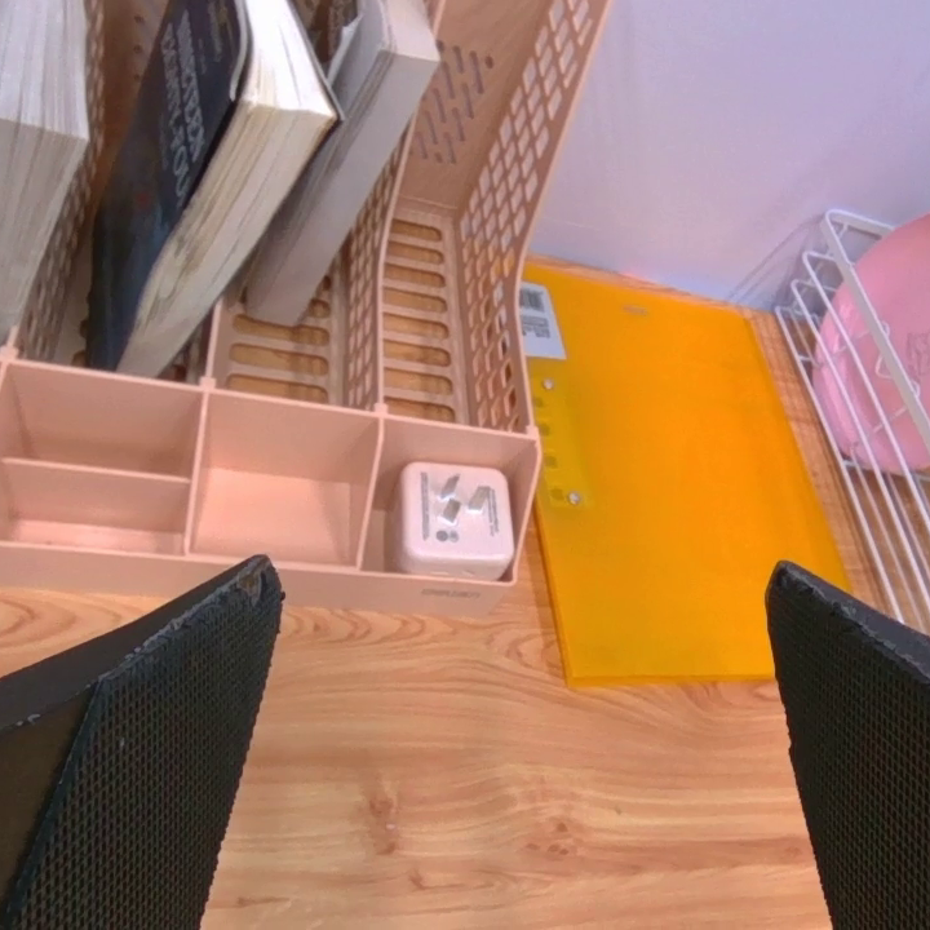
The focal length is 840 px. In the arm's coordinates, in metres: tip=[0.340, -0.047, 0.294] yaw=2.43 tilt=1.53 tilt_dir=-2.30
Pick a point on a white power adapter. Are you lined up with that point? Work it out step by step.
White power adapter: at (452, 521)
Spot straight below the gripper: (290, 888)
Offset right in the image ~ 0.043 m
Offset up in the image ~ 0.158 m
Image right, in the arm's axes = (cos(yaw), sin(yaw)) = (cos(2.43), sin(2.43)) = (-0.757, 0.653)
Image up, in the arm's axes = (-sin(yaw), cos(yaw)) = (-0.653, -0.757)
Move = offset right * image right + offset up * image up = 0.043 * (-0.757, 0.653) + 0.158 * (-0.653, -0.757) = (-0.136, -0.092) m
Goal = tip + move = (0.340, -0.047) + (-0.136, -0.092) = (0.204, -0.139) m
Distance to move = sqrt((-0.136)**2 + (-0.092)**2) = 0.164 m
Lined up (within 0.02 m)? 0.164 >= 0.02, so no
